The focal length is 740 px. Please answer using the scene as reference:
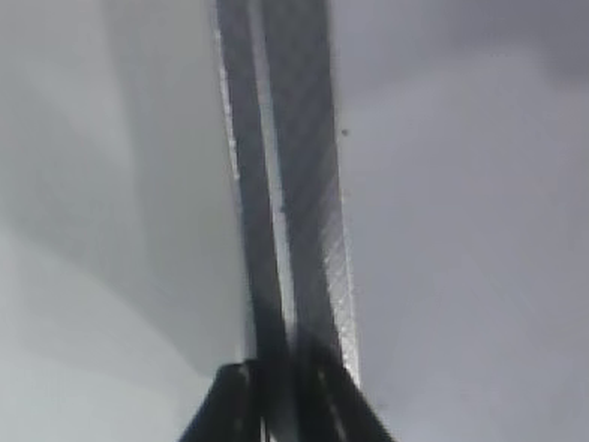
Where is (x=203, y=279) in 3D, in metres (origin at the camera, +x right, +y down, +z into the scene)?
(-0.018, 0.011, 0.141)

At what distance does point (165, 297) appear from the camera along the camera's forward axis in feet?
0.467

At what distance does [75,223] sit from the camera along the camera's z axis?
5.40 inches

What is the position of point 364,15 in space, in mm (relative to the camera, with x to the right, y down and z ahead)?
(12, -35, 125)

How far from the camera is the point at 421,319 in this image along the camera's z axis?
0.475 ft

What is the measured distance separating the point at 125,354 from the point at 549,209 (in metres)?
0.087

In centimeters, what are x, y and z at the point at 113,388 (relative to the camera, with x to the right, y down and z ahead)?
(-3.7, 3.4, 14.9)

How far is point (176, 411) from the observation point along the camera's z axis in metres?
0.151

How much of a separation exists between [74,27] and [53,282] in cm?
4.8

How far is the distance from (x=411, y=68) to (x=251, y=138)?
0.100 feet

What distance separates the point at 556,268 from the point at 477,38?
0.158 ft

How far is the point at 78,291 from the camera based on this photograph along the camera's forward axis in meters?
0.142

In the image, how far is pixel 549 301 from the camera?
147mm

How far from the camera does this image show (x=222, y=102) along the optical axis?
0.130 meters

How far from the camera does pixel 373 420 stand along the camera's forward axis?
0.098 metres

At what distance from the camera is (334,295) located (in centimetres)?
13.6

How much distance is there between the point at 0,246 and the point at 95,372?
3.1cm

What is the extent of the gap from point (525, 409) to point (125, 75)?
0.342 ft
